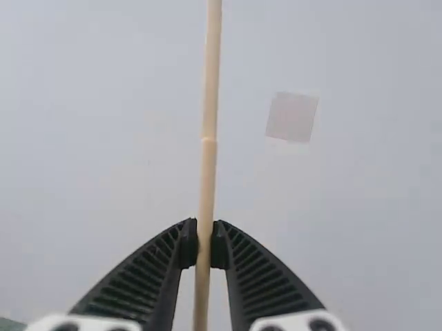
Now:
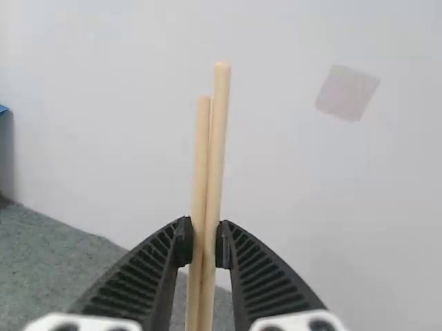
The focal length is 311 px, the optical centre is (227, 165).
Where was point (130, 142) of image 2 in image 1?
[93, 207]
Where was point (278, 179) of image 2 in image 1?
[250, 215]
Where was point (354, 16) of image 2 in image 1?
[285, 51]
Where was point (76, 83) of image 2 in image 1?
[33, 156]
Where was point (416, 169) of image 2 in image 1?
[379, 177]
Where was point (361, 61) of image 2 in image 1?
[301, 87]
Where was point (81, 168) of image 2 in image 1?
[41, 248]
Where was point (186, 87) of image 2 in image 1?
[145, 140]
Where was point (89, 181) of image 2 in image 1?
[49, 261]
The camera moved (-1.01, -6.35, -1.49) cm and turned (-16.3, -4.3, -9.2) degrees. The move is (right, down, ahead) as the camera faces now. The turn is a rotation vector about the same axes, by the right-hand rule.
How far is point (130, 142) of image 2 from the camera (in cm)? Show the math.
Match in image 1: (93, 207)
Lens distortion: small
Without the rotation = (93, 207) rotated by (16.3, 4.3, 9.2) degrees = (121, 98)
Shift in y = 98 - 142 = -44 px
Pixels from centre = 98 - 165 = -67 px
Depth = (focal length · move down - pixels from centre · move ahead) / shift = (311 · (-6.35) - (-67) · (-1.49)) / (-44) = (-1974.85 - 99.83) / (-44) = -2074.68 / (-44) = 47.2 cm
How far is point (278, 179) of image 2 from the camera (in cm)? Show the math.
Match in image 1: (250, 215)
Lens distortion: small
Without the rotation = (250, 215) rotated by (16.3, 4.3, 9.2) degrees = (272, 131)
Shift in y = 131 - 179 = -48 px
Pixels from centre = 131 - 165 = -34 px
Depth = (focal length · move down - pixels from centre · move ahead) / shift = (311 · (-6.35) - (-34) · (-1.49)) / (-48) = (-1974.85 - 50.66) / (-48) = -2025.51 / (-48) = 42.2 cm
